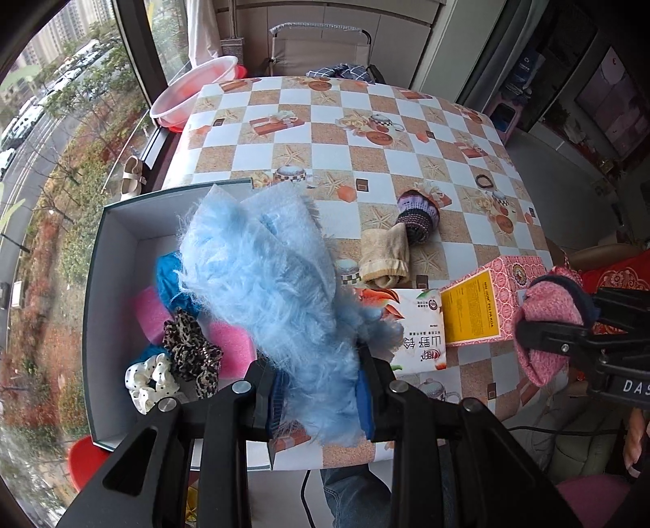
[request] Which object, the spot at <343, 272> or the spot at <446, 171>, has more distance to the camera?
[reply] I think the spot at <446, 171>.
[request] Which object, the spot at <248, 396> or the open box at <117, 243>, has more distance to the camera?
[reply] I think the open box at <117, 243>.
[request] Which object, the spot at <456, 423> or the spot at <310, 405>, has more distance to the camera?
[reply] I think the spot at <310, 405>.
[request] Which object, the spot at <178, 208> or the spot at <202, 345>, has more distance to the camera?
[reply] I think the spot at <178, 208>.
